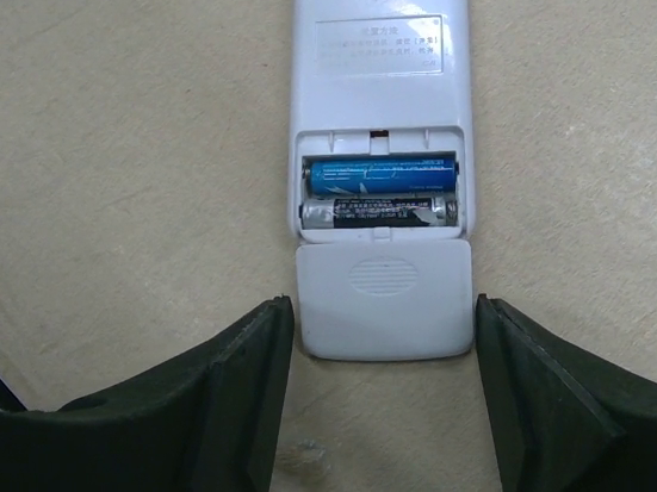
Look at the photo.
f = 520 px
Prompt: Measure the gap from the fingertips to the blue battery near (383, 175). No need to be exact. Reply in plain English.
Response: 4 cm from the fingertips.

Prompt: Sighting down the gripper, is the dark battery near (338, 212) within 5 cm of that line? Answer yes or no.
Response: Yes.

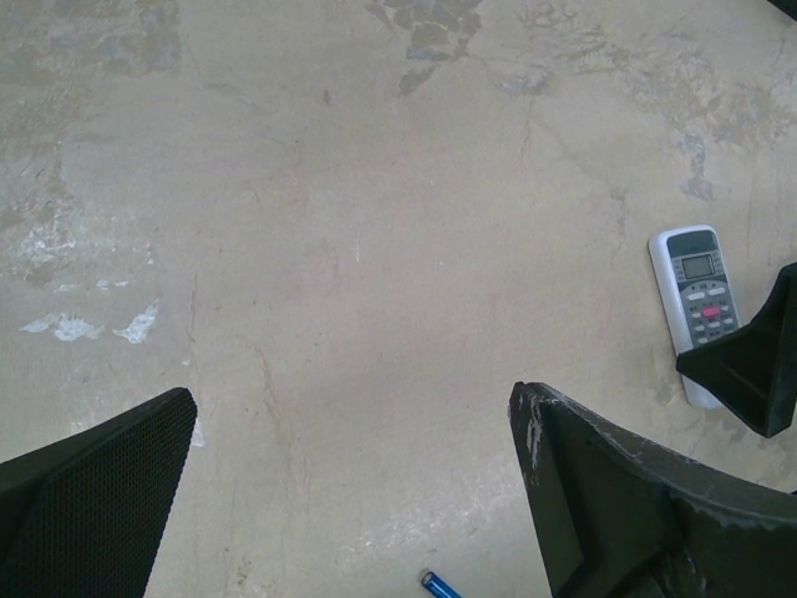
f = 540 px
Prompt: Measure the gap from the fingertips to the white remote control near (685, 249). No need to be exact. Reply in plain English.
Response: 34 cm from the fingertips.

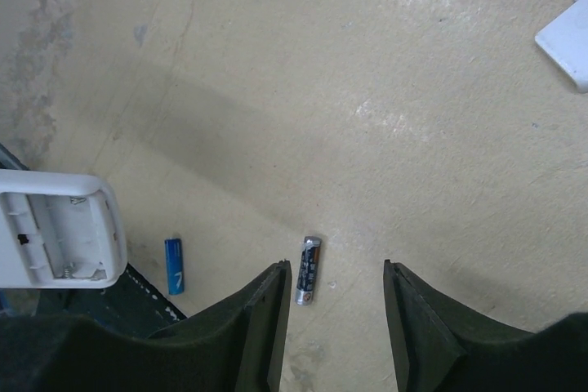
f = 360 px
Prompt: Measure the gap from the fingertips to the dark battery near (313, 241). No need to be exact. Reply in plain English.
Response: 7 cm from the fingertips.

